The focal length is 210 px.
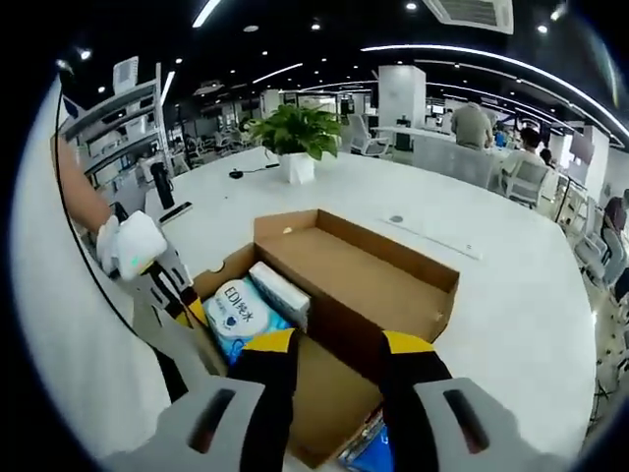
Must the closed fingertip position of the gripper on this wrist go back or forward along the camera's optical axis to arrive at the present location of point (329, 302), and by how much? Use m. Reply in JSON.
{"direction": "forward", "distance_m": 0.117}

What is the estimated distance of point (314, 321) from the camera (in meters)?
0.282

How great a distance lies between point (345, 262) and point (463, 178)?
44.06 inches

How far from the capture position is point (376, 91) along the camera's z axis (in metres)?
4.661

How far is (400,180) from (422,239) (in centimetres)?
43.5

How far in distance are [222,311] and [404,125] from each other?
558.8cm

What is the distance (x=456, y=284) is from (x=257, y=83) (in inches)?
263.69

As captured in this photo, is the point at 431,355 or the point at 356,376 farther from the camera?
the point at 356,376

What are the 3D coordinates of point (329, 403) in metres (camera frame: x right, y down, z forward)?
(-0.001, 0.203, 0.202)

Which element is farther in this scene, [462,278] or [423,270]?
[462,278]

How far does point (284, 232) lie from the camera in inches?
15.05

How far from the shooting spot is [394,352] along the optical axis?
85 millimetres

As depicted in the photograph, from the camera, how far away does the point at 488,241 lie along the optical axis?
18.10 inches

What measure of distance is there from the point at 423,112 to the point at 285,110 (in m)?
5.380

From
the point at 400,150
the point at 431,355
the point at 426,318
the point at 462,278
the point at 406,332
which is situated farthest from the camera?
the point at 400,150

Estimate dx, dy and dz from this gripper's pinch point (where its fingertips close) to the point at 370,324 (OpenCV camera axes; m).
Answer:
(0.032, 0.037, 0.085)

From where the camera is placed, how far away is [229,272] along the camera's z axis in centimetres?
30.7

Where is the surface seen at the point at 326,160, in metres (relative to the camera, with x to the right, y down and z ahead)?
(-0.020, -0.451, 1.106)

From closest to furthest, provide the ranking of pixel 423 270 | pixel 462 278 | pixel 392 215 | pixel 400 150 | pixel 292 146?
pixel 423 270 → pixel 462 278 → pixel 392 215 → pixel 292 146 → pixel 400 150

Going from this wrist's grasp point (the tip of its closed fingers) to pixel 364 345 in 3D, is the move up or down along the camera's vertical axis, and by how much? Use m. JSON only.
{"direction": "down", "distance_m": 0.073}

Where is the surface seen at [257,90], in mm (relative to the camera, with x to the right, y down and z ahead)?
(-2125, -4408, 4643)

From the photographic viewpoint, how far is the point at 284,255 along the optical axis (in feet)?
1.009

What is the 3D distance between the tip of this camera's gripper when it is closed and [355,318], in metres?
0.104

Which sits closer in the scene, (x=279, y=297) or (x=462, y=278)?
(x=279, y=297)

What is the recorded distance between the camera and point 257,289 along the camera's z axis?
30.8 cm

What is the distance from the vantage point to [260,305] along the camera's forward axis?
0.261 m

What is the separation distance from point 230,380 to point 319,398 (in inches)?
8.48
